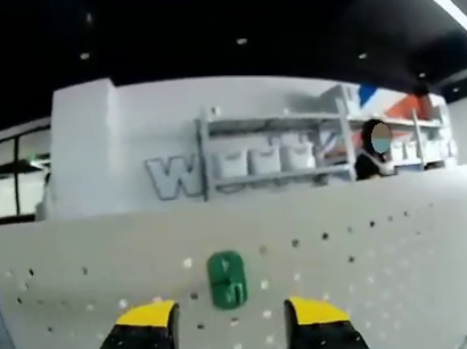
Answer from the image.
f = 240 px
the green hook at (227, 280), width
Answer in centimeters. 2.5 cm wide.
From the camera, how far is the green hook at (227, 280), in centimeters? I'd estimate 15.8 cm.
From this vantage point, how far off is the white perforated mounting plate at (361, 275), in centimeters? The camera is 17.9 cm from the white perforated mounting plate at (361, 275).
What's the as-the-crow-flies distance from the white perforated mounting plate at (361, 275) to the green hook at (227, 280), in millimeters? Around 120 mm.
